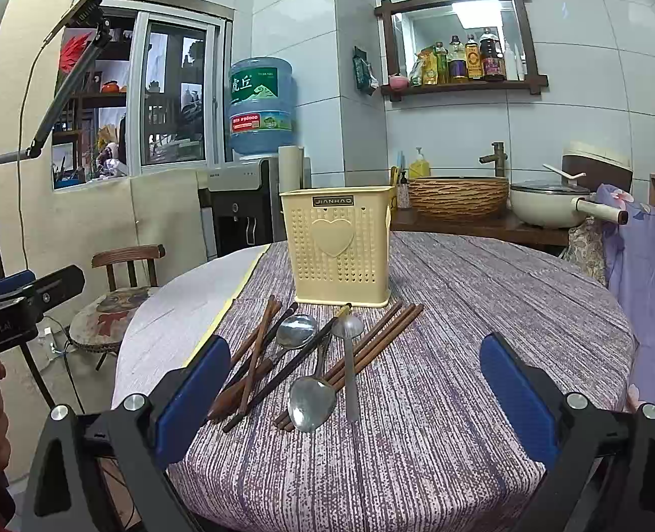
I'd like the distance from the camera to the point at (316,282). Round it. 0.43 metres
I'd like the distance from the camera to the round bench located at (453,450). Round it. 0.17 metres
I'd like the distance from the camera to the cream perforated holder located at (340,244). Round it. 0.40 metres
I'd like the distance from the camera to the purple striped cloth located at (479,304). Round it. 0.38 metres
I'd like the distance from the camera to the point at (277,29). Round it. 1.11 metres
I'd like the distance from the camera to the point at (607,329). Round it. 0.25 metres
